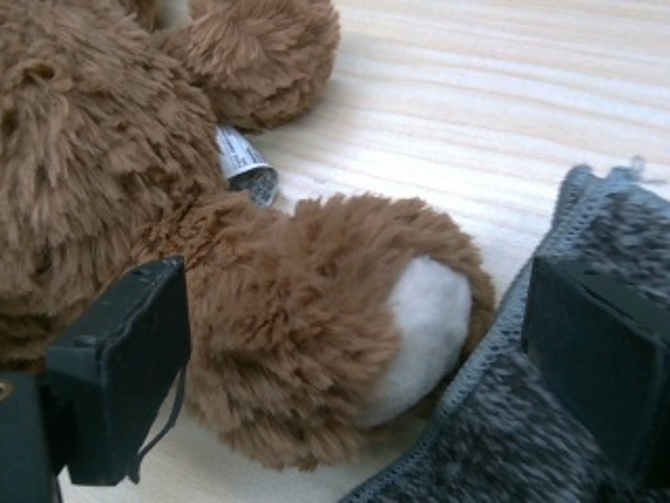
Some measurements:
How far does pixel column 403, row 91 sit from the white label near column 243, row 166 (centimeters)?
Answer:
8
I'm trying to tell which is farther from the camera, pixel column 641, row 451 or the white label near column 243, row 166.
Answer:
white label near column 243, row 166
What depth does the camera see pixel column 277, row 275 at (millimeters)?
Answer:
129
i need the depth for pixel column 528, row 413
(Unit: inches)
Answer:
5
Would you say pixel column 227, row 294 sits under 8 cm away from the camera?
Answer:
no
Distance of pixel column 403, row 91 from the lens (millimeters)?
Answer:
201
